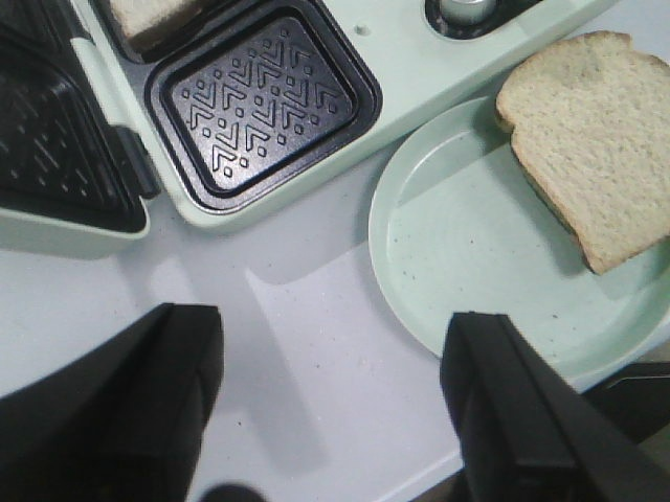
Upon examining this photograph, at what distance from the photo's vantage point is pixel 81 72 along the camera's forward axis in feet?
1.067

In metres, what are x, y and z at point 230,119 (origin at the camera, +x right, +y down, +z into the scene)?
(-0.068, -0.071, 0.333)

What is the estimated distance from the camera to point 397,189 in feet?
1.159

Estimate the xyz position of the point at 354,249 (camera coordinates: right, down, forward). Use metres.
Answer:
(0.013, 0.014, 0.356)

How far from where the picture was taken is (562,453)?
7.4cm

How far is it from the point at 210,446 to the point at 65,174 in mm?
197

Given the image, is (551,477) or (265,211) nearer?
(551,477)

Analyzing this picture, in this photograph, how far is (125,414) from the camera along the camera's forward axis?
0.082 m

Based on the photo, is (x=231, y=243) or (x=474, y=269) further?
(x=231, y=243)

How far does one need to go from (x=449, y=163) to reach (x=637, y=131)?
113 mm

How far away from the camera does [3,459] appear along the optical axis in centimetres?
6.2

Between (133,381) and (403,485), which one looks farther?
(403,485)

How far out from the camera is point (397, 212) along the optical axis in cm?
35.2

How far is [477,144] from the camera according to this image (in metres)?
0.355

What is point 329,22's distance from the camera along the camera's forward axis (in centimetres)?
33.2

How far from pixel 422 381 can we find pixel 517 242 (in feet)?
0.357

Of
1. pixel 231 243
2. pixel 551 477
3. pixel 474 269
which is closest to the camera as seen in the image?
pixel 551 477

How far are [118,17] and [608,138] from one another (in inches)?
12.63

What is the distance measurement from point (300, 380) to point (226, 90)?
197mm

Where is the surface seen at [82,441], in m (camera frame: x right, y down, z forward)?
(-0.036, 0.030, 0.073)

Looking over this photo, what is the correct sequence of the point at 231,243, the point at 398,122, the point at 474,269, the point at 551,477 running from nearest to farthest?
1. the point at 551,477
2. the point at 398,122
3. the point at 474,269
4. the point at 231,243

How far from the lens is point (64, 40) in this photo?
1.086 feet

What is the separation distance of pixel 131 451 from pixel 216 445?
0.290 m
